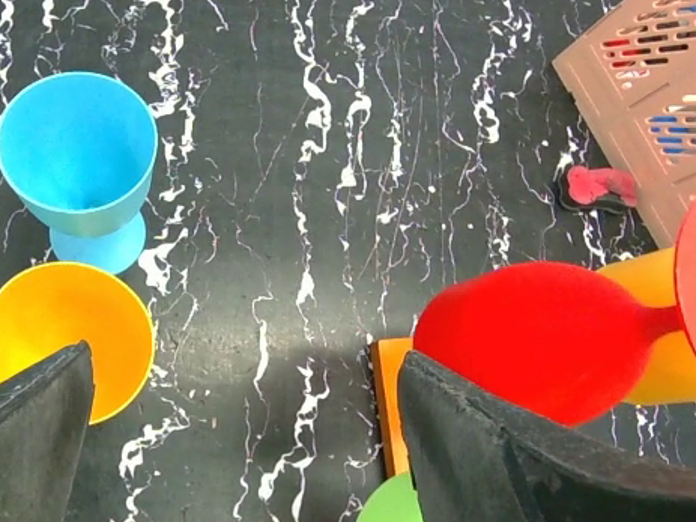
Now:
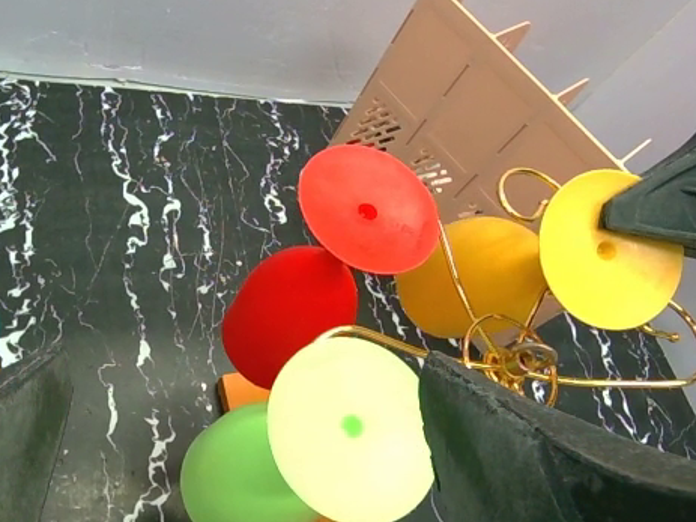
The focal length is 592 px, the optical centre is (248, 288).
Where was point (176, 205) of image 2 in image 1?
[366, 103]
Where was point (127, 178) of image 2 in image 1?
[310, 61]
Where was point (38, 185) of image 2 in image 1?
[204, 61]
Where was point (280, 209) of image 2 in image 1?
[492, 123]
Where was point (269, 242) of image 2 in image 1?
[472, 166]
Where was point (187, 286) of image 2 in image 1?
[366, 211]
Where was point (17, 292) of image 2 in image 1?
[170, 196]
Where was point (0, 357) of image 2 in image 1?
[146, 273]
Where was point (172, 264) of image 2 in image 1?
[351, 180]
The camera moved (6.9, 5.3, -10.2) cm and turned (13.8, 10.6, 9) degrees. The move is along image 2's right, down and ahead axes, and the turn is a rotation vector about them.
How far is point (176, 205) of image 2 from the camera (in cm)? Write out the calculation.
Same point in image 1: (366, 103)
Lens distortion: small
Without the rotation = (366, 103) rotated by (-13.8, -10.6, -9) degrees = (235, 246)
Shift in x = 235 - 176 = 59 px
Pixels from centre = 235 - 248 = -13 px
Depth = (focal length · move right - pixels from centre · move ahead) / shift = (592 · 6.9 - (-13) · (-10.2)) / 59 = (4084.8 - 132.6) / 59 = 3952.2 / 59 = 67.0 cm
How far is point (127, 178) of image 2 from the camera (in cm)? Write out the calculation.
Same point in image 1: (310, 61)
Lens distortion: small
Without the rotation = (310, 61) rotated by (-13.8, -10.6, -9) degrees = (176, 215)
Shift in x = 176 - 127 = 49 px
Pixels from centre = 176 - 248 = -72 px
Depth = (focal length · move right - pixels from centre · move ahead) / shift = (592 · 6.9 - (-72) · (-10.2)) / 49 = (4084.8 - 734.4) / 49 = 3350.4 / 49 = 68.4 cm
